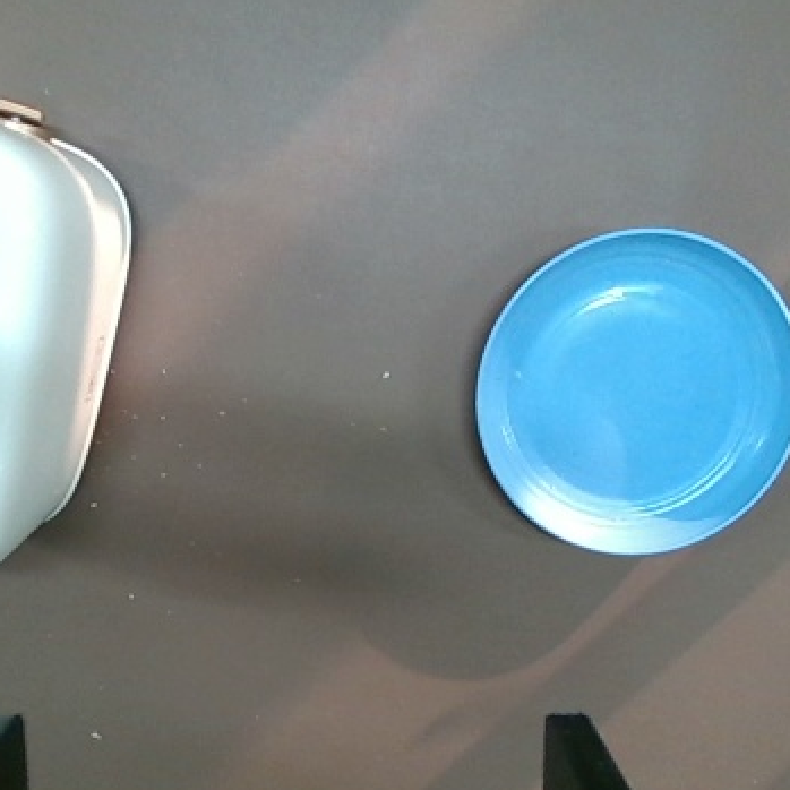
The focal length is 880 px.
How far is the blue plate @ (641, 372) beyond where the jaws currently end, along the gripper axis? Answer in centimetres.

38.6 centimetres

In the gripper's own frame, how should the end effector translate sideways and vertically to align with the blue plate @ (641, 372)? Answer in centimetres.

Right 19.4 centimetres, up 4.5 centimetres

